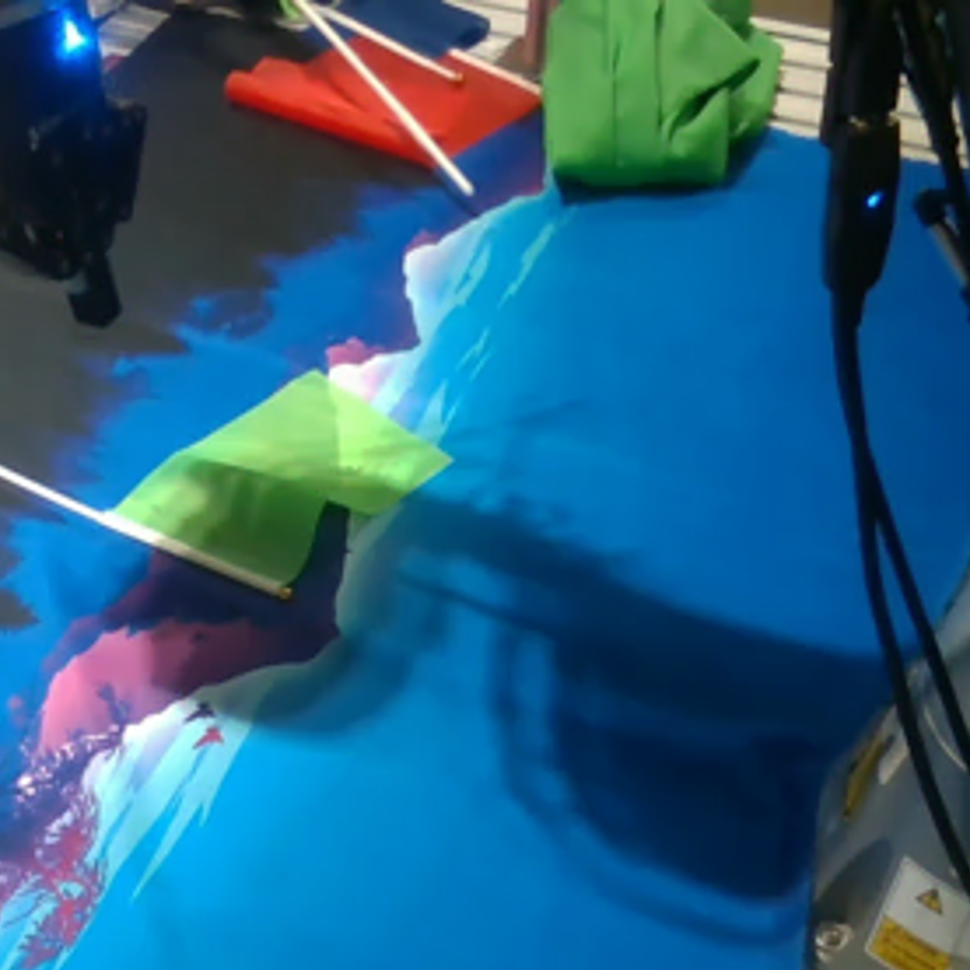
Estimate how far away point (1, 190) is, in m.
0.745
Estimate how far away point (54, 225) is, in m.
0.777
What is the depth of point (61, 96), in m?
0.718
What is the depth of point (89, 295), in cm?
81.2
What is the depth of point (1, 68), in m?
0.702
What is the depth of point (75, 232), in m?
0.785
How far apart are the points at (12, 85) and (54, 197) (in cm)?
6.5
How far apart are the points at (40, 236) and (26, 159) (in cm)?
5.5
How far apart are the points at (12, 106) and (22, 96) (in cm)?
0.7
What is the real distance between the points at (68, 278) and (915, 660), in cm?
44.0
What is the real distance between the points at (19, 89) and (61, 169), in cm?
5.1
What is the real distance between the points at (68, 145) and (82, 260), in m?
0.057
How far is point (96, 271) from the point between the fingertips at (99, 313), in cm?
2.2
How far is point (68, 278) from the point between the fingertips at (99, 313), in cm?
4.1
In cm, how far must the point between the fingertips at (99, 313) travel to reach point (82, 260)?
4.6
